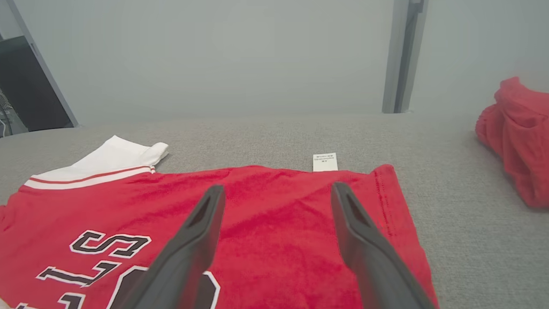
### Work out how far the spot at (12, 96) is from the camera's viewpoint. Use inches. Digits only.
51.3

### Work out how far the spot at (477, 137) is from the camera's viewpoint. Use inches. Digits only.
12.8

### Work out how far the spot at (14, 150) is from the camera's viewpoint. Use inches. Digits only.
17.5

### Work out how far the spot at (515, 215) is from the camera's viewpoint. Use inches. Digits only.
8.4

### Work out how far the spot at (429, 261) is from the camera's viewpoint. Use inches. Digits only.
7.3

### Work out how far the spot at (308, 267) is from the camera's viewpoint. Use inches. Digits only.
7.1

